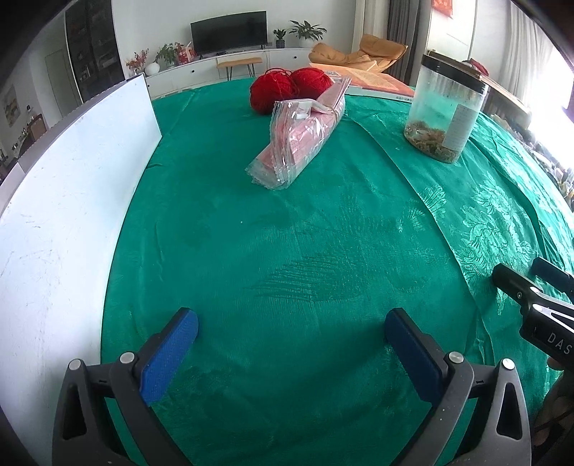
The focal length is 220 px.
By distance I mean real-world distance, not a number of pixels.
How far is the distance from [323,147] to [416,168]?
0.097 meters

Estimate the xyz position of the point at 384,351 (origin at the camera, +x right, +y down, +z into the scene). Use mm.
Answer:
(49, 55, 99)

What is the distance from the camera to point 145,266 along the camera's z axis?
12.7 centimetres

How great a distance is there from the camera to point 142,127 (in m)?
0.178

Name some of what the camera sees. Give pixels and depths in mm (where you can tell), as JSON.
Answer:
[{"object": "white board", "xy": [71, 215]}, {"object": "black lid", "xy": [455, 72]}, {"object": "green tablecloth", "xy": [287, 251], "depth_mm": 134}]

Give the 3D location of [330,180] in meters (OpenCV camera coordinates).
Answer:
(0.033, -0.053, 0.170)

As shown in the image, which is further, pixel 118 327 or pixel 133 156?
pixel 133 156

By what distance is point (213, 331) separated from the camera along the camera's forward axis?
106 millimetres

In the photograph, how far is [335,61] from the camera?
131.3 centimetres

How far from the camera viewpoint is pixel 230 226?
145 millimetres

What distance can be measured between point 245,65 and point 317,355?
2.702 m

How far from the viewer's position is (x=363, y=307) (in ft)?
0.370

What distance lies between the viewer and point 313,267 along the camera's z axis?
0.127 meters

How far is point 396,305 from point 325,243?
2.26 inches

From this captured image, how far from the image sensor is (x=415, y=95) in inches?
7.08

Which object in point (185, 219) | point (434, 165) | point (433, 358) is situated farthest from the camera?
point (434, 165)

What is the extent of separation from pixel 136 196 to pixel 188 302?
5.01 inches

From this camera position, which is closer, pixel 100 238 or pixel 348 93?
pixel 100 238
